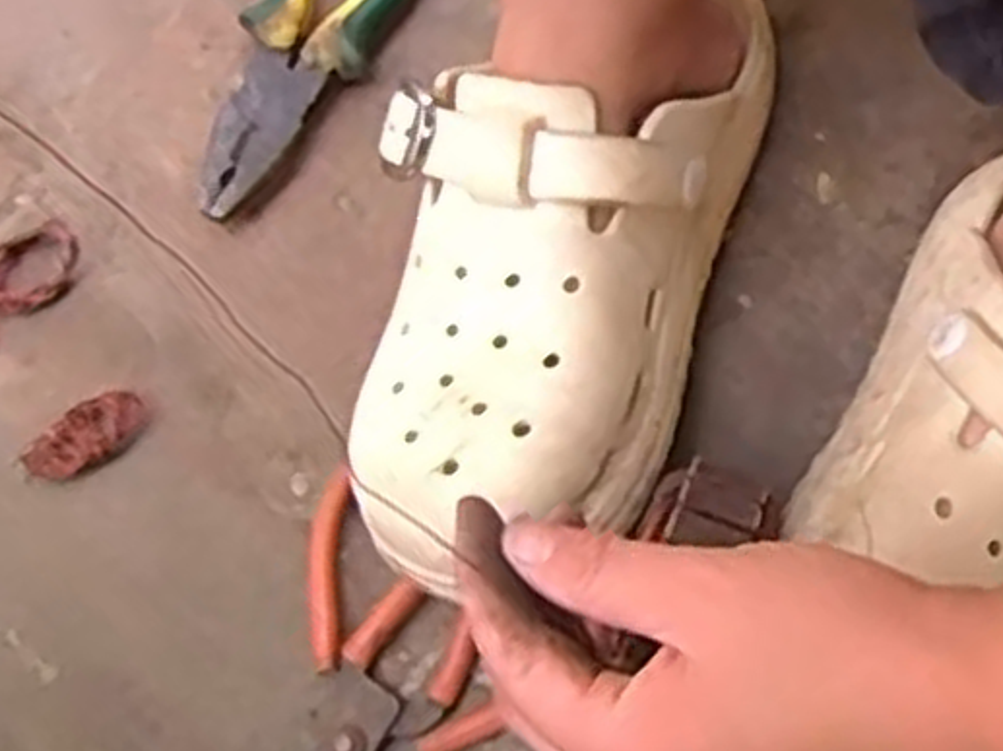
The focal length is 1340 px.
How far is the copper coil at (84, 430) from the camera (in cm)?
48.8
